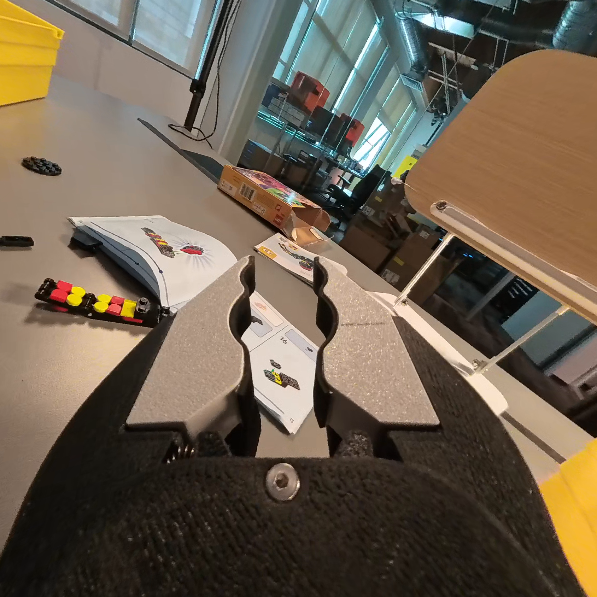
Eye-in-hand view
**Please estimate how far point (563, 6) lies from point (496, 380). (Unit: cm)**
approximately 418.7 cm

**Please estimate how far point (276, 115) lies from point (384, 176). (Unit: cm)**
approximately 162.3 cm

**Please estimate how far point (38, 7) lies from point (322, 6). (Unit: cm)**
approximately 322.7 cm

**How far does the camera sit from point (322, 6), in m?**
approximately 3.474 m

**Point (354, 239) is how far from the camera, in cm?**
approximately 291.5 cm

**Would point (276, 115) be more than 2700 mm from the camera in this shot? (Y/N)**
Y

